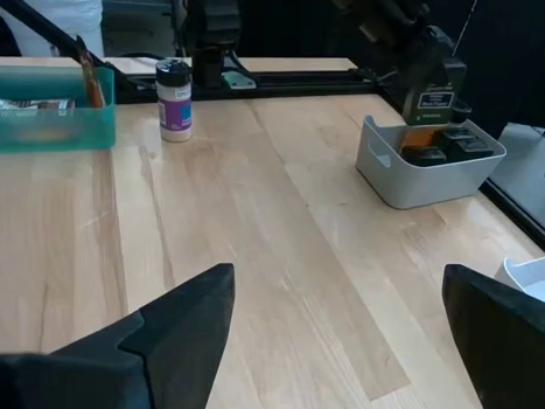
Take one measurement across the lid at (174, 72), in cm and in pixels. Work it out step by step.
True size ≈ 4.3 cm
Edge pixels: (156, 72), (189, 72)
Size in the image = 189 − 156 = 33 px
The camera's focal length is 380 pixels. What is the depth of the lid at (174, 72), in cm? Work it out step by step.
Depth = focal length × true size ÷ size in the image = 380 × 4.3 ÷ 33 = 49.5 cm
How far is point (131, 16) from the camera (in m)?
3.037
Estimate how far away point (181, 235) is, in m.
0.447
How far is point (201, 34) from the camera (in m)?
0.594
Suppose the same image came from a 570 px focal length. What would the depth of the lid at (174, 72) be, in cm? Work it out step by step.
Depth = focal length × true size ÷ size in the image = 570 × 4.3 ÷ 33 = 74.3 cm
